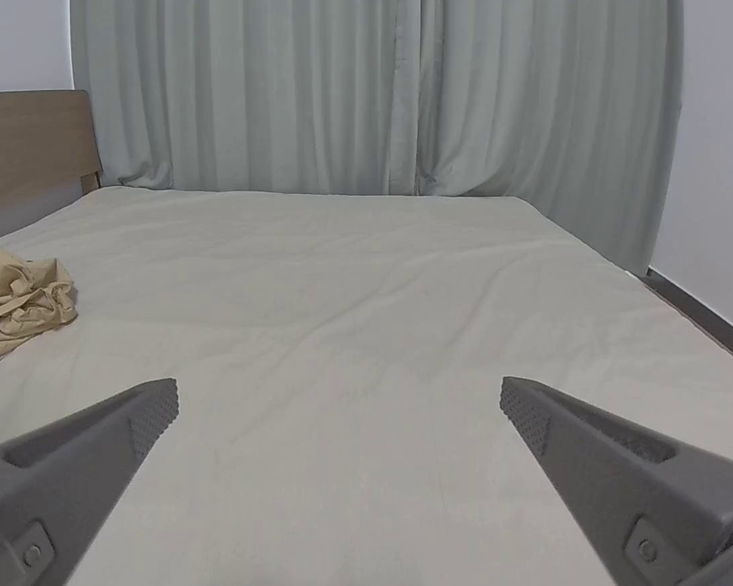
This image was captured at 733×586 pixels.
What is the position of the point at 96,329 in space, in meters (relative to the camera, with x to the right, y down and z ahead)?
(-0.487, 0.091, 0.541)

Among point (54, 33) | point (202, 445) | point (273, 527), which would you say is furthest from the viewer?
point (54, 33)

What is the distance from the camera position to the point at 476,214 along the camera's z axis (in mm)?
1218

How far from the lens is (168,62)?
1.092 metres

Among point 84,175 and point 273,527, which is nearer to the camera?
point 273,527

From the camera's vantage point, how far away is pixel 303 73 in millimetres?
1180

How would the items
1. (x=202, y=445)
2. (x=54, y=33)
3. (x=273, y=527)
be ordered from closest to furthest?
(x=273, y=527) < (x=202, y=445) < (x=54, y=33)

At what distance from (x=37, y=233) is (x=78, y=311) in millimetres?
601

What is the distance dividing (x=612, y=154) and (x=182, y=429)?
1786mm

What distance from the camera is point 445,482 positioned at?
1.239 ft

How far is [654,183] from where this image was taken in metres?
1.351

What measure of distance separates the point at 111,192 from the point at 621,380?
70.48 inches

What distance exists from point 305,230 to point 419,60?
795 millimetres

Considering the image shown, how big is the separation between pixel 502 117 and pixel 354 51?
0.662m

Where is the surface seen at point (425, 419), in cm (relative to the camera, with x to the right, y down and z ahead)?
(7.7, 16.4, 45.5)

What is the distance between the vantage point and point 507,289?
2.486ft

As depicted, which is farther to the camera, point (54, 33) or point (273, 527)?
point (54, 33)

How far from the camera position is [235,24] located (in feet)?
3.458

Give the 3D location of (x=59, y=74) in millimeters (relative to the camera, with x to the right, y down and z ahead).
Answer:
(-1362, -882, 979)

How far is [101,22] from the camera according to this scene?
36.70 inches

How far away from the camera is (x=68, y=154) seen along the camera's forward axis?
42.69 inches

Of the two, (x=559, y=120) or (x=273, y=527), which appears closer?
(x=273, y=527)

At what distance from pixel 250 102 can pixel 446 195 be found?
918 millimetres
